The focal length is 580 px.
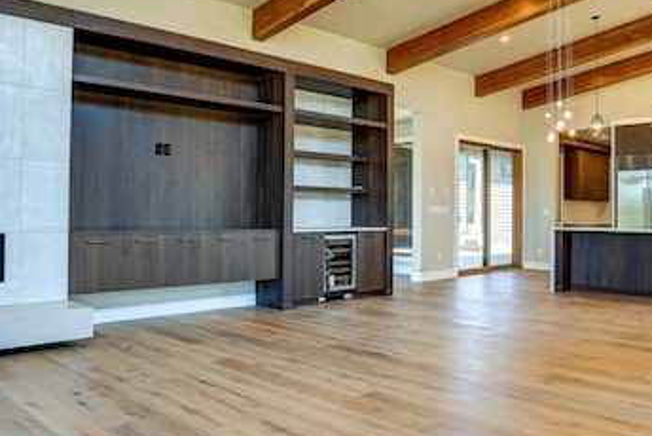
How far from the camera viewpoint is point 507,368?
4.11 m

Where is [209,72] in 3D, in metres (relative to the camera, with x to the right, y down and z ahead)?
(-1.29, -1.60, 6.25)

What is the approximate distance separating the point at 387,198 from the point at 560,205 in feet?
12.3

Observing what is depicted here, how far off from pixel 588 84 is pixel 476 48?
2.94 metres

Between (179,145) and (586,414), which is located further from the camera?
(179,145)

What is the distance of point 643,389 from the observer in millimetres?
3694

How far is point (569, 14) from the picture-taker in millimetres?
8113

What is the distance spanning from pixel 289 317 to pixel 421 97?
15.1ft

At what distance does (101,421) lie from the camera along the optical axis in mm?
2918

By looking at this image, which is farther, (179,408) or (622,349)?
(622,349)

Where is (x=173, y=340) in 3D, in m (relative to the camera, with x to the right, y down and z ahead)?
(-1.28, 1.02, 4.82)

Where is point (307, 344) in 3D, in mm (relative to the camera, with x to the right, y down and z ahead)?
(-159, 1020, 4770)

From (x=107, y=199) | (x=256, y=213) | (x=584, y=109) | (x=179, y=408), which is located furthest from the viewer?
(x=584, y=109)

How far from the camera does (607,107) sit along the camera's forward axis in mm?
10892

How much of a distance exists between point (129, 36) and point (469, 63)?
606cm

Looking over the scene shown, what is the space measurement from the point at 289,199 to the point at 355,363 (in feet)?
8.65

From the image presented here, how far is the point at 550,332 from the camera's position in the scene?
538cm

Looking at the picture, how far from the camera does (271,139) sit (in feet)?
21.3

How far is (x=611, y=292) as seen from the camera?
26.5ft

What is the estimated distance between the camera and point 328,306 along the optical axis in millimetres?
6706

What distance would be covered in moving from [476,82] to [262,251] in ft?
19.2

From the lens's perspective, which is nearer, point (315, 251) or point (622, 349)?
point (622, 349)

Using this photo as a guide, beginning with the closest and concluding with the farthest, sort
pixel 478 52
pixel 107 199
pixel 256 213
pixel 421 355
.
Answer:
1. pixel 421 355
2. pixel 107 199
3. pixel 256 213
4. pixel 478 52
